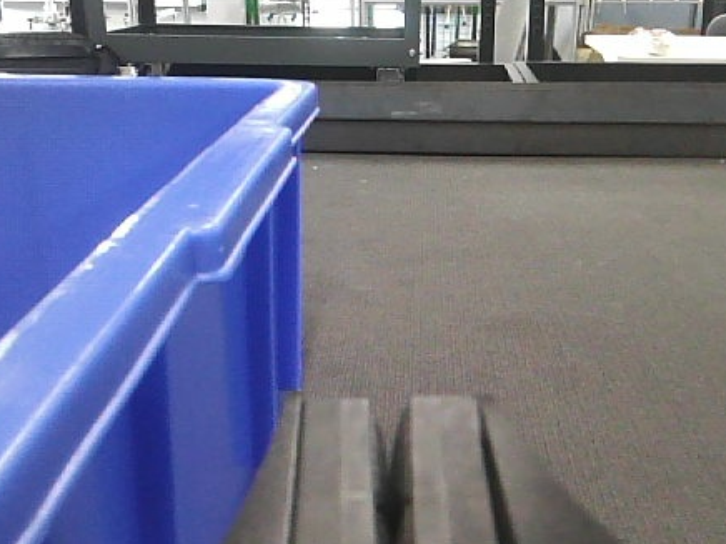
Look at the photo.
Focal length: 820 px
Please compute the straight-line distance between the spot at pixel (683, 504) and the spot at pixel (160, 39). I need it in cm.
around 150 cm
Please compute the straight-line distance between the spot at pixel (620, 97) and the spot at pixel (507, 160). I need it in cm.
around 15 cm
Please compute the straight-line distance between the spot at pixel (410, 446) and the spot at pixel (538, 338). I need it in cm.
around 45 cm
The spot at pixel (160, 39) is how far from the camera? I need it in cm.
around 165 cm
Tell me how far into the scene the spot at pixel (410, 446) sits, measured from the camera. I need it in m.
around 0.10 m
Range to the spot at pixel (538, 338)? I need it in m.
around 0.53 m
